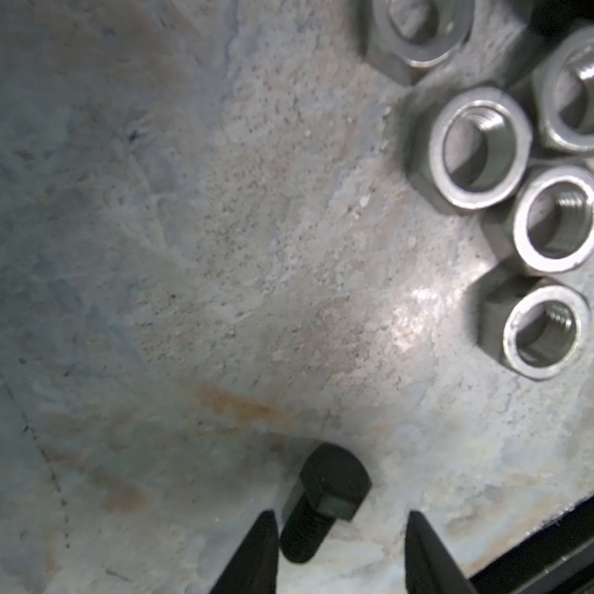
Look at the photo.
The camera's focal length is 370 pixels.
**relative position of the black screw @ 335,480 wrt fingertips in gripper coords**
0.0 in to the left, then 0.4 in up, then 0.3 in forward.

